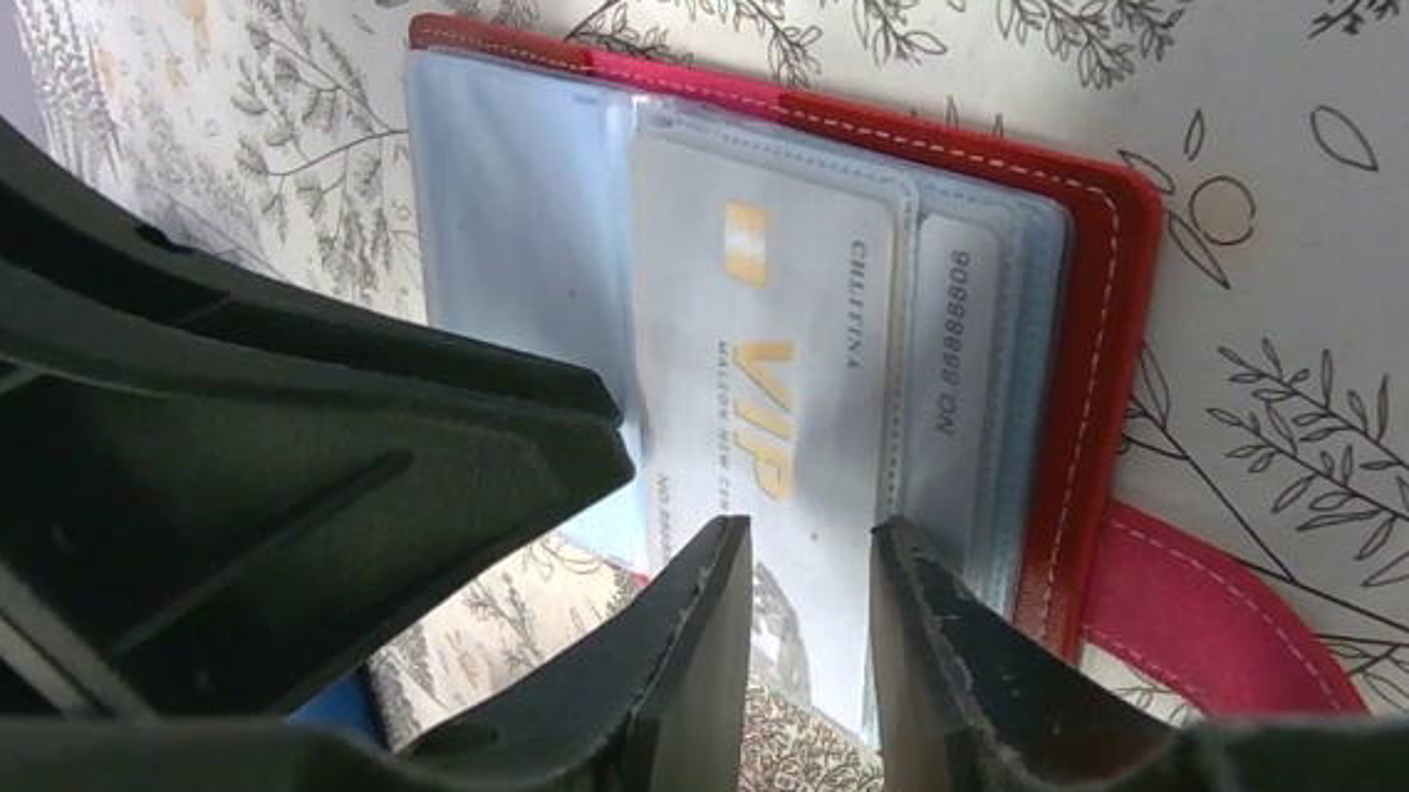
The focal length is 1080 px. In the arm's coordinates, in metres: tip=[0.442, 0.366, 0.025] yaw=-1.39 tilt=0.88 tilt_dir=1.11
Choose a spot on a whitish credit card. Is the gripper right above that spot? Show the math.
Whitish credit card: pixel (763, 253)
Going straight down, the gripper lands at: (858, 507)
Error right in the image: about -0.017 m
Error up in the image: about 0.035 m
Image right, in the arm's axes = (cos(yaw), sin(yaw)) = (cos(-1.39), sin(-1.39)) = (0.180, -0.984)
Image up, in the arm's axes = (-sin(yaw), cos(yaw)) = (0.984, 0.180)
Move = error right * image right + error up * image up = -0.017 * (0.180, -0.984) + 0.035 * (0.984, 0.180) = (0.031, 0.023) m
New position = tip + move = (0.442, 0.366) + (0.031, 0.023) = (0.473, 0.389) m
Distance to move = sqrt(0.031^2 + 0.023^2) = 0.039 m
Lined up (within 0.02 m)? 0.039 >= 0.02, so no
